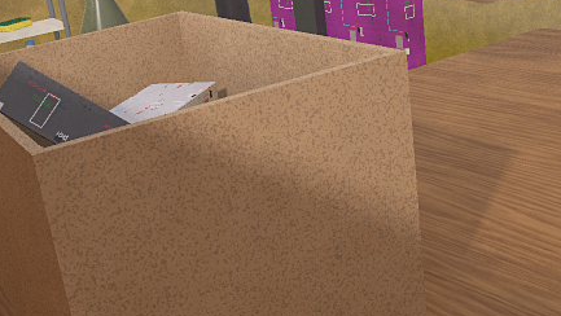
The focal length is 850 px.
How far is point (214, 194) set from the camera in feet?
1.747

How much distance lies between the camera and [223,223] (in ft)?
1.774

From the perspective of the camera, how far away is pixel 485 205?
0.867 m

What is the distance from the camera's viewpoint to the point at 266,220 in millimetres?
556

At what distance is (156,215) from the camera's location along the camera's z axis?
20.29 inches

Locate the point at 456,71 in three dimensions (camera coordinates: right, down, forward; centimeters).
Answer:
(27.3, -13.4, 136.3)

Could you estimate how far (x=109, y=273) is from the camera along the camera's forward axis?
0.508 m

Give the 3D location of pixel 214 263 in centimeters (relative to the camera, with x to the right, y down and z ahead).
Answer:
(-4.3, 6.8, 54.4)

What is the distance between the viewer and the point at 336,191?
1.900 feet

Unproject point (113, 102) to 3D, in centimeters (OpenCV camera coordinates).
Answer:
(-17.4, -5.8, 87.5)

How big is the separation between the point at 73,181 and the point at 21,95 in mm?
154

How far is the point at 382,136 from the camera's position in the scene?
1.929ft

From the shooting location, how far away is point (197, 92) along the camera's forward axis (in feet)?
2.539
